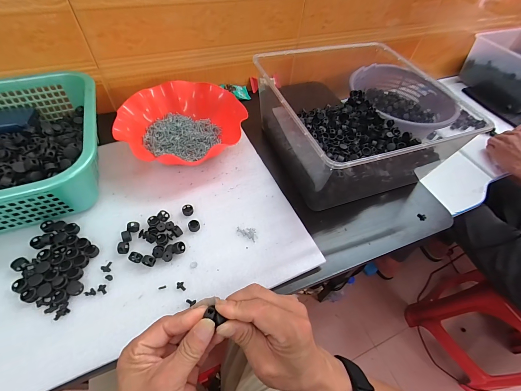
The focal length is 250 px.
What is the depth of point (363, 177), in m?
0.419
